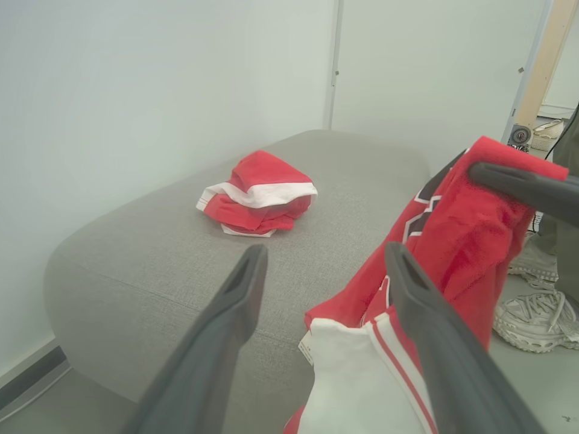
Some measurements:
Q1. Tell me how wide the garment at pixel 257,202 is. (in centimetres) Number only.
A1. 12

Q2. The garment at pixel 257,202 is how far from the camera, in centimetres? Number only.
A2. 40

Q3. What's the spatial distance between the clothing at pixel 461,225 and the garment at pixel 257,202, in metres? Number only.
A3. 0.29

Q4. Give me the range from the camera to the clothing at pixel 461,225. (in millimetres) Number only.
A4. 166

